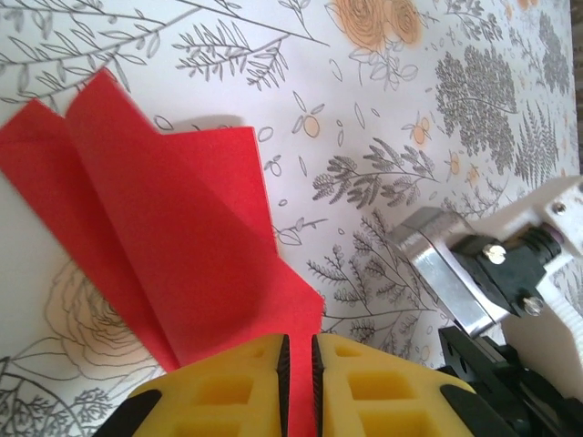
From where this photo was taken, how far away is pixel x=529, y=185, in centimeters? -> About 34.7 cm.
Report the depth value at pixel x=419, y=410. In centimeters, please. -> About 5.7 cm.
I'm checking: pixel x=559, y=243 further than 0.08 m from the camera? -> Yes.
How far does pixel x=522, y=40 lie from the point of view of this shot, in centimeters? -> About 34.7 cm.
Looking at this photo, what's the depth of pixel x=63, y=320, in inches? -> About 3.6 in.
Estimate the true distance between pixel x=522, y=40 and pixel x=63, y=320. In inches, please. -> About 17.1 in.
